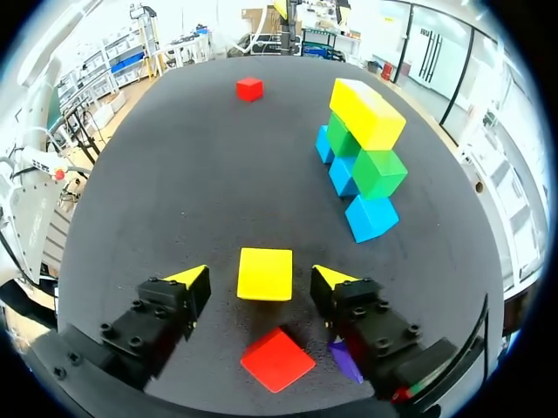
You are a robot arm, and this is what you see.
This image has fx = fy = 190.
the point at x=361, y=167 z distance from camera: 0.120 m
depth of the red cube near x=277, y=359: 0.070 m
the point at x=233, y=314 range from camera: 0.108 m
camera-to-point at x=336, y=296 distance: 0.070 m
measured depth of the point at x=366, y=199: 0.122 m
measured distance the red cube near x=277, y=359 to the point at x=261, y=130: 0.223 m
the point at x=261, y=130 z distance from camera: 0.213 m
